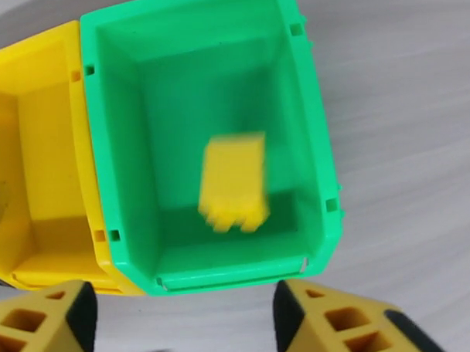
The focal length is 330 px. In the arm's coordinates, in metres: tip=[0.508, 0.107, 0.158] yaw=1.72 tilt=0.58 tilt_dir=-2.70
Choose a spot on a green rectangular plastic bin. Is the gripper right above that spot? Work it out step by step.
Green rectangular plastic bin: at (115, 130)
Where the gripper would land: (228, 225)
Error right in the picture ≈ -0.058 m
Error up in the picture ≈ 0.059 m
Picture right, in the arm's axes = (cos(yaw), sin(yaw)) = (cos(1.72), sin(1.72)) = (-0.149, 0.989)
Picture up, in the arm's axes = (-sin(yaw), cos(yaw)) = (-0.989, -0.149)
Move = error right × picture right + error up × picture up = -0.058 × (-0.149, 0.989) + 0.059 × (-0.989, -0.149) = (-0.050, -0.066) m
Goal = tip + move = (0.508, 0.107) + (-0.050, -0.066) = (0.458, 0.041) m
Length of the move = √((-0.050)² + (-0.066)²) = 0.083 m
Lined up (within 0.02 m)? 0.083 ≥ 0.02, so no
